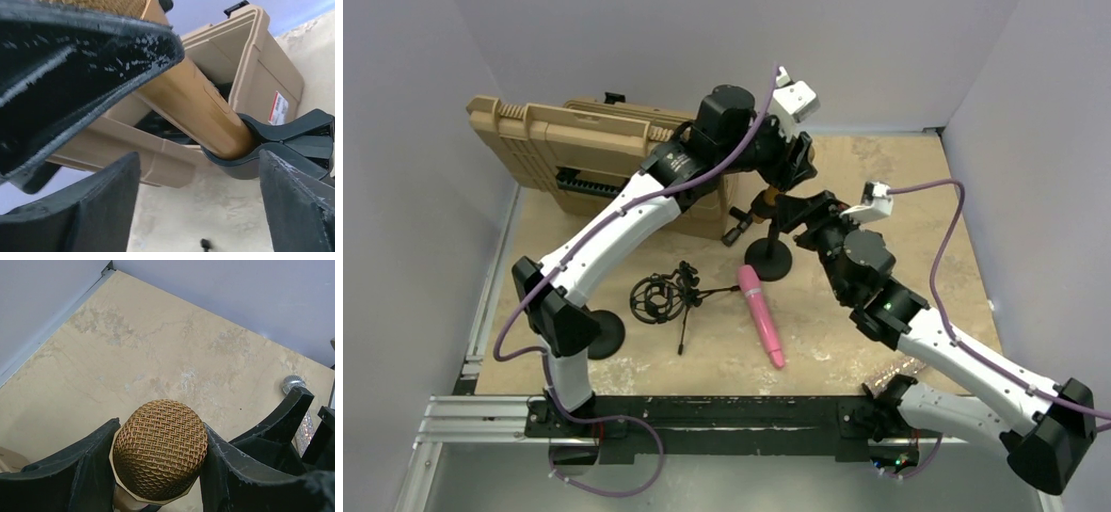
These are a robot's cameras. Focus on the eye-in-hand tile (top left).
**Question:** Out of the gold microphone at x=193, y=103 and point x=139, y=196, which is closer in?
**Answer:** the gold microphone at x=193, y=103

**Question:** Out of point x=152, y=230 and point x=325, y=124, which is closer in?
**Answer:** point x=325, y=124

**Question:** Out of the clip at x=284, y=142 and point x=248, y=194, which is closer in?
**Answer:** the clip at x=284, y=142

